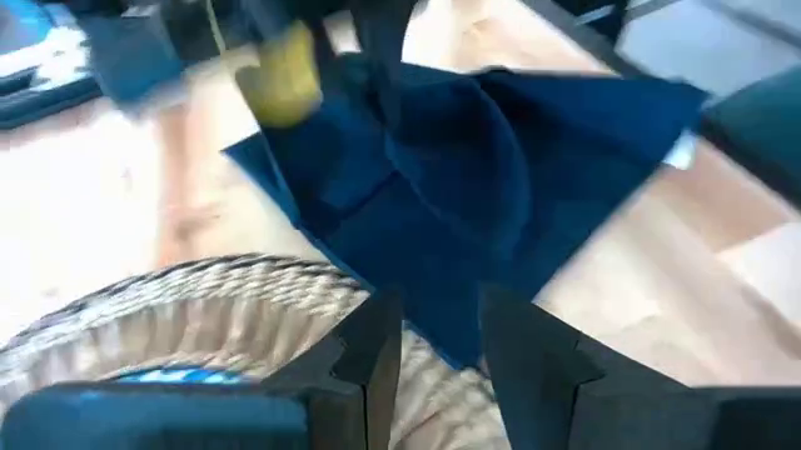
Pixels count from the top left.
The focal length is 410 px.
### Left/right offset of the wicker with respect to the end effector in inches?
4.3 inches to the left

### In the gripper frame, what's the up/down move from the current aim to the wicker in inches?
2.7 inches down

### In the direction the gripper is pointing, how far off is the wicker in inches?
4.0 inches

